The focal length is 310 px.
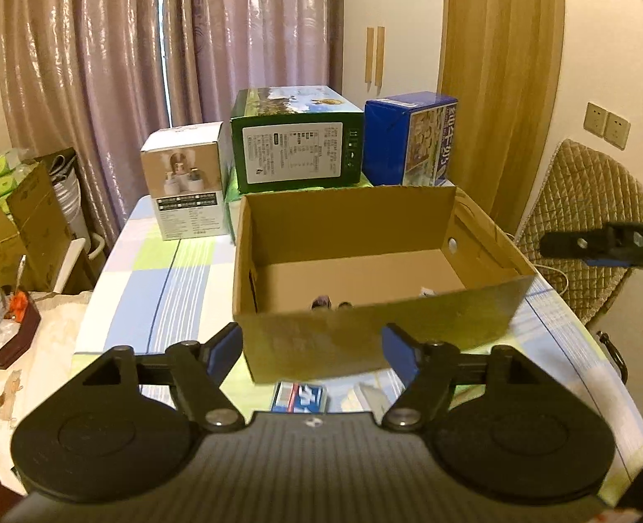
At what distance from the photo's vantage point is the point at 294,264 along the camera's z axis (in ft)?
1.628

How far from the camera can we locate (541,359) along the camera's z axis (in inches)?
13.82

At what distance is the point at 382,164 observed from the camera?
549 millimetres

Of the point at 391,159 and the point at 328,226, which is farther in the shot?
the point at 391,159

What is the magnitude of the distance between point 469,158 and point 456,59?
293 millimetres

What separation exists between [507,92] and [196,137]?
828 mm

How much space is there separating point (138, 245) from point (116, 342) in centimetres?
22.8

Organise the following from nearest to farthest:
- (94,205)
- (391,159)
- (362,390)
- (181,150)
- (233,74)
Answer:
(362,390)
(181,150)
(391,159)
(233,74)
(94,205)

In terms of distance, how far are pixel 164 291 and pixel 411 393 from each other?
1.508ft

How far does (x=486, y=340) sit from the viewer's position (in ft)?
1.221

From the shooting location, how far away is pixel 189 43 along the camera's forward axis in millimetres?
1007

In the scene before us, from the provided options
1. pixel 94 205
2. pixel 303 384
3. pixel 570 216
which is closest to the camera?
pixel 303 384

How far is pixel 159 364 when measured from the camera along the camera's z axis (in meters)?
0.084

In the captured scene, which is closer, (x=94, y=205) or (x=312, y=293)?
(x=312, y=293)

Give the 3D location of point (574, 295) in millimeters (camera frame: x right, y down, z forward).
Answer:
(783, 113, 715)

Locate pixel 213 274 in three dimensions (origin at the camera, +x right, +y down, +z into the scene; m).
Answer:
(-0.172, 0.022, 0.477)

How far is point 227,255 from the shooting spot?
51.6 centimetres

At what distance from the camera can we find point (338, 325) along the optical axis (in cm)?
27.6

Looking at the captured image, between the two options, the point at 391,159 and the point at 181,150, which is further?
the point at 391,159

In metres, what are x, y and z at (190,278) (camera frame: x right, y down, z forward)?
(-0.211, 0.028, 0.468)

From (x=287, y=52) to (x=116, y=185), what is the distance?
1.088 metres

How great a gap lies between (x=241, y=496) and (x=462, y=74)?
2.836ft

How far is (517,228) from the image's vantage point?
104.4 cm
